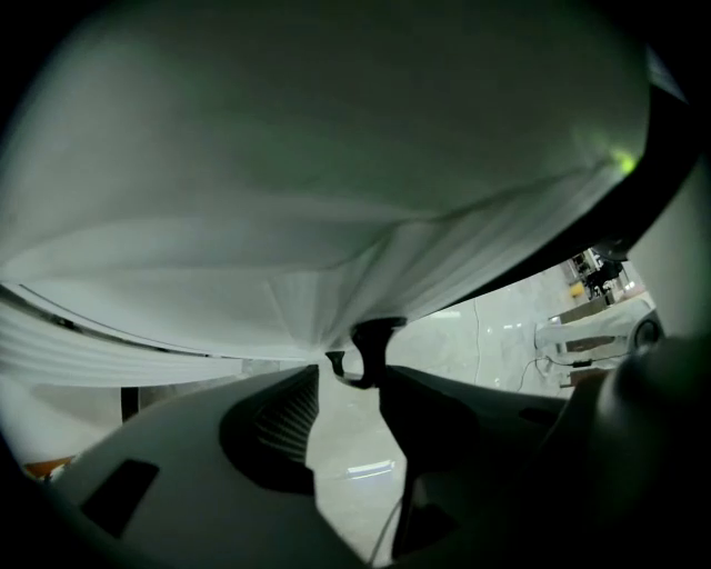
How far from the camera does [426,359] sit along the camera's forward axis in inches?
26.11

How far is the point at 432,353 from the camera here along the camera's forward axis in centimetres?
68.2

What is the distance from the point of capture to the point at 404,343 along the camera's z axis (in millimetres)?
672

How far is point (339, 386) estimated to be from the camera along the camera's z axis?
1.803 ft

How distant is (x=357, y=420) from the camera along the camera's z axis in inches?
20.03

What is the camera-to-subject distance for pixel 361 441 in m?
0.476

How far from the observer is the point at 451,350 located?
2.342ft

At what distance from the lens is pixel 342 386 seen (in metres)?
0.553

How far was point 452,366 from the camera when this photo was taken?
26.82 inches
